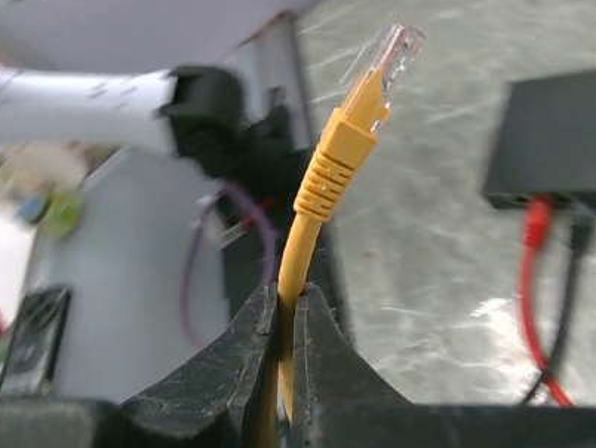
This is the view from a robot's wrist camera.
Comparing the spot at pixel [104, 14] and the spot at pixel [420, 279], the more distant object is the spot at pixel [104, 14].
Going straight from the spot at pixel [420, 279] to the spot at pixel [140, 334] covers 0.361 meters.
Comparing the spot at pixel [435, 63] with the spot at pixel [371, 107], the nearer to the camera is the spot at pixel [371, 107].
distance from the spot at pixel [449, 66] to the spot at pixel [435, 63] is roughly 0.020 meters
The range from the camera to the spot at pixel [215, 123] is 0.514 meters.
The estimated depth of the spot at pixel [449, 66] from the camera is 0.543 meters.
